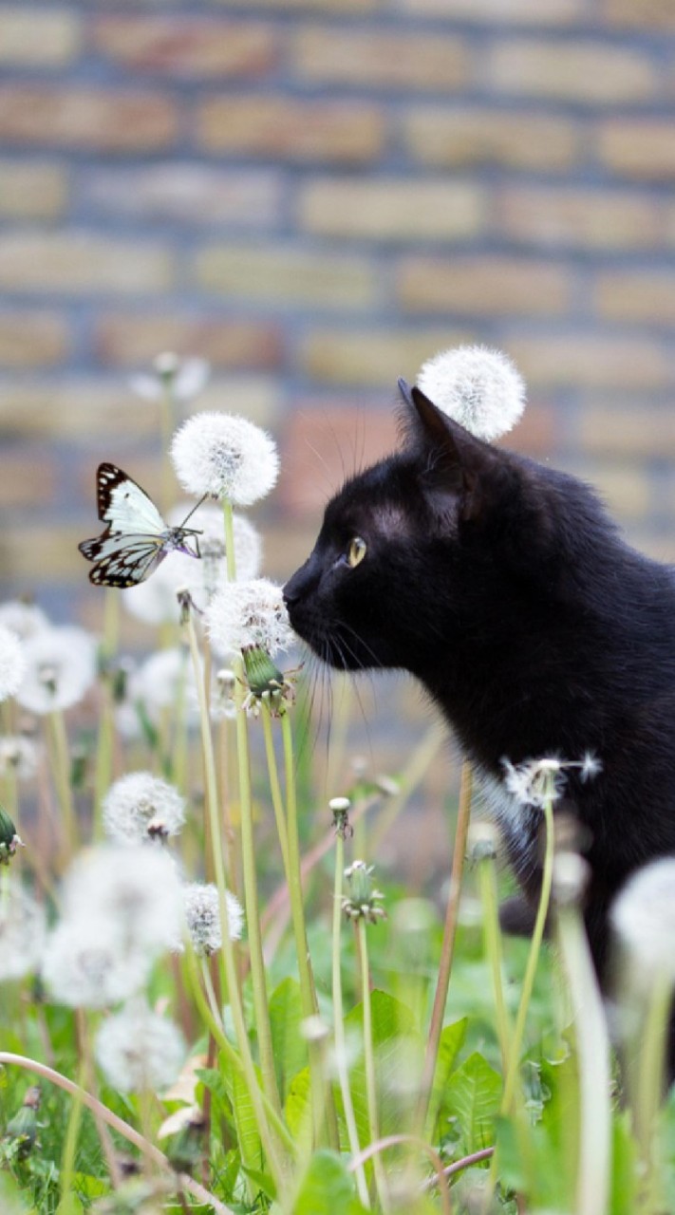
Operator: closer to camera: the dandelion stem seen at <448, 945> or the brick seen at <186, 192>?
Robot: the dandelion stem
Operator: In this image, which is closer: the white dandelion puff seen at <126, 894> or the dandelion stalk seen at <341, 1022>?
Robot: the white dandelion puff
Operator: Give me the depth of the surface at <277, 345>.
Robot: 2.11 m
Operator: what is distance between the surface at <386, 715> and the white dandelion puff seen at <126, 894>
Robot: 1.32 m
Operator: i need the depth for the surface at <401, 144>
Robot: 2.11 m
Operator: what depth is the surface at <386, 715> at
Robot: 2.12 m
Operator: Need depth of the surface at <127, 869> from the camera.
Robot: 0.81 m
